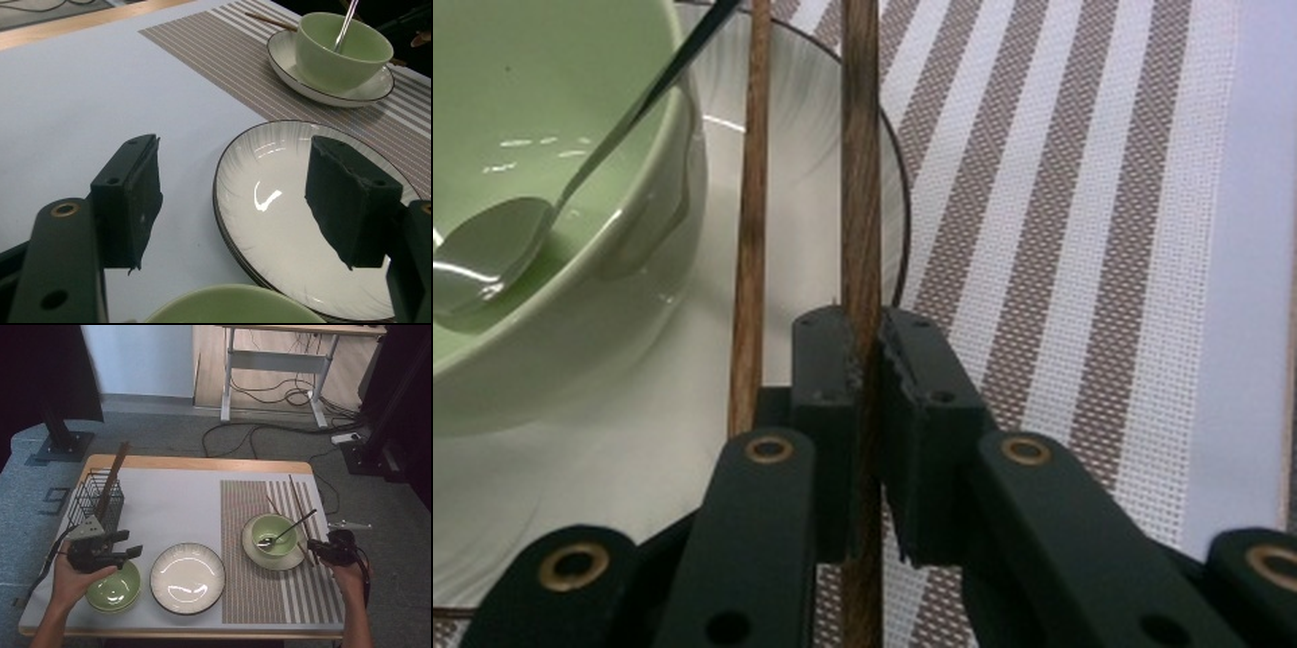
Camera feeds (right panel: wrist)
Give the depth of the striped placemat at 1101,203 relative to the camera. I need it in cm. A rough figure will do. Somewhere near 17 centimetres.
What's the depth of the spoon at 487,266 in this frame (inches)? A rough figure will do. It's about 6 inches away.
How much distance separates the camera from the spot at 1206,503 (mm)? Around 137 millimetres.
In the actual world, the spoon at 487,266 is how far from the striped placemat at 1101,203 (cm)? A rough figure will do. About 17 centimetres apart.
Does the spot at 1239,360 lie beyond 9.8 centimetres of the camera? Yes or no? yes
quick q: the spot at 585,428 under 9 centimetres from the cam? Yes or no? no
